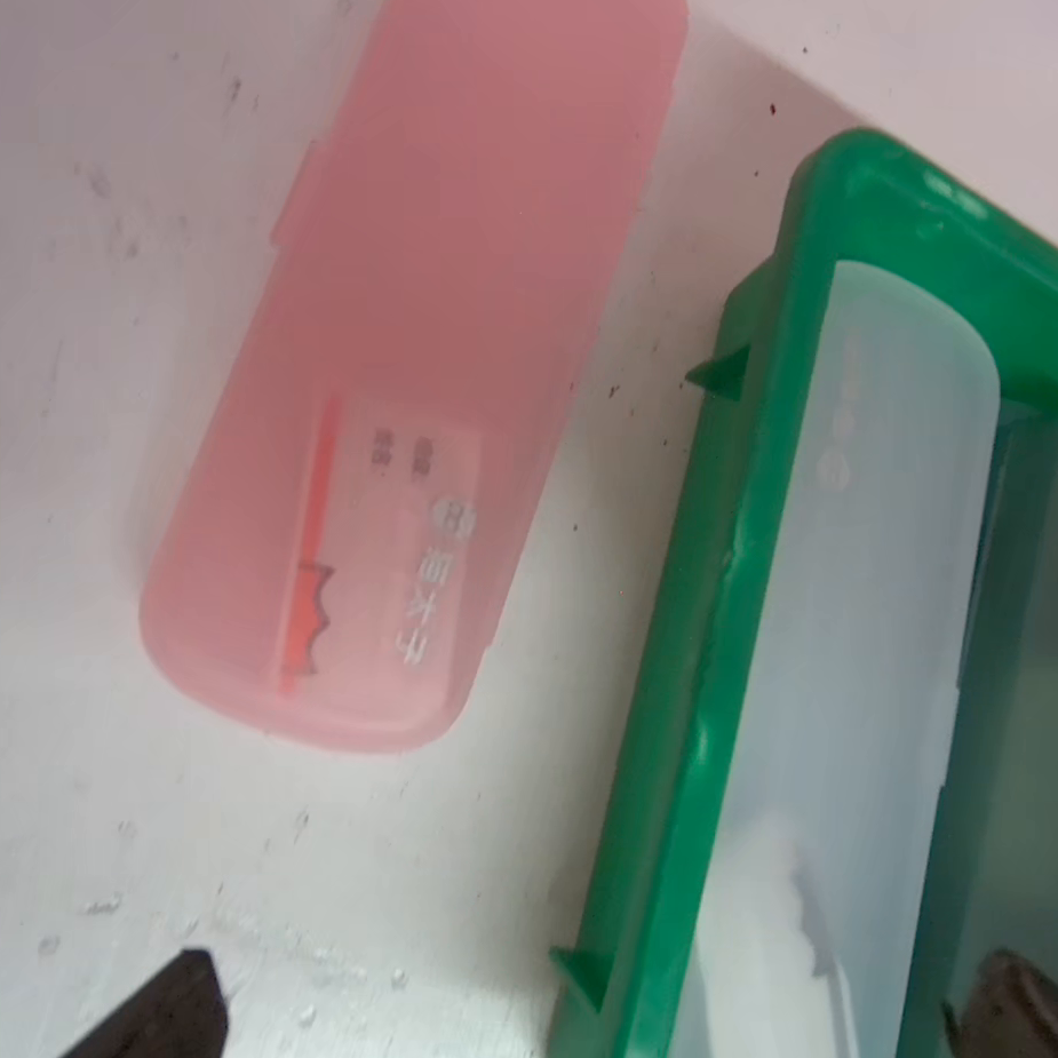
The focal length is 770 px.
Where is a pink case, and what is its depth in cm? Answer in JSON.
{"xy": [354, 512], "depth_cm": 17.5}
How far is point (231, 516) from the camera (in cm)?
16.8
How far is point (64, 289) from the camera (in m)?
0.17
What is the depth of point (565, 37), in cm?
20.6
